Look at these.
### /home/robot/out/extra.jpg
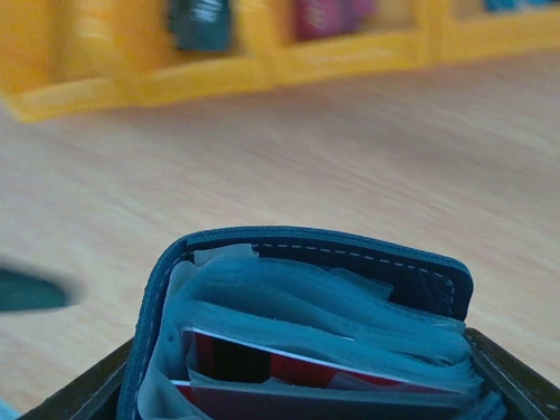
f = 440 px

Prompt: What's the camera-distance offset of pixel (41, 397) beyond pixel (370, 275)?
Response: 32.9 cm

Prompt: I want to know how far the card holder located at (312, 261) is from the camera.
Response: 8.9 cm

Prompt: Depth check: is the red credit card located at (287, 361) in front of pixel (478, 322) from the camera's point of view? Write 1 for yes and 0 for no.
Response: 1

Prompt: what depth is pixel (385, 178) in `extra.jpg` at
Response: 33.9 cm

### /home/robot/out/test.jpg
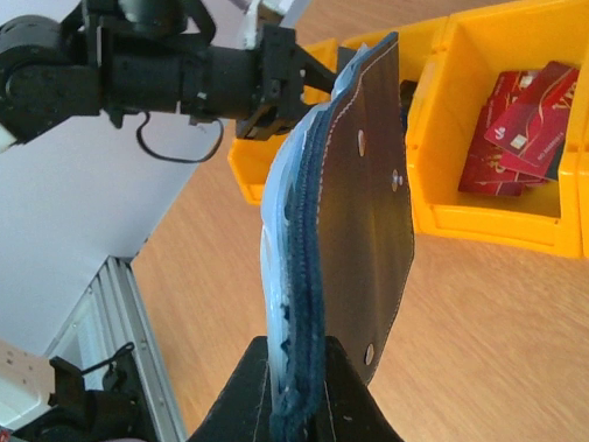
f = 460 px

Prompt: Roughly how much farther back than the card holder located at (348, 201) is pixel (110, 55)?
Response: 19.8 cm

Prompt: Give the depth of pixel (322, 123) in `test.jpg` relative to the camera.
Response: 10.0 cm

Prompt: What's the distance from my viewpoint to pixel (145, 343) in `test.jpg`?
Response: 66.8 cm

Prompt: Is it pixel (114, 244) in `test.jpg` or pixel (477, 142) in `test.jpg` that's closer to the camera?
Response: pixel (477, 142) in `test.jpg`

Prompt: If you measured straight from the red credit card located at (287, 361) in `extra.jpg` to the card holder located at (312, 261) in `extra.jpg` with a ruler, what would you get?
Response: 2.1 cm

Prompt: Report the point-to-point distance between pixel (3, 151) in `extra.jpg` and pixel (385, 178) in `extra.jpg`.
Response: 37.7 cm

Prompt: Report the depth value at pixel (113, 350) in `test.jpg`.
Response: 71.3 cm

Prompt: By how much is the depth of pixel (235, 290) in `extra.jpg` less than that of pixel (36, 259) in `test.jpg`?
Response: 69.3 cm

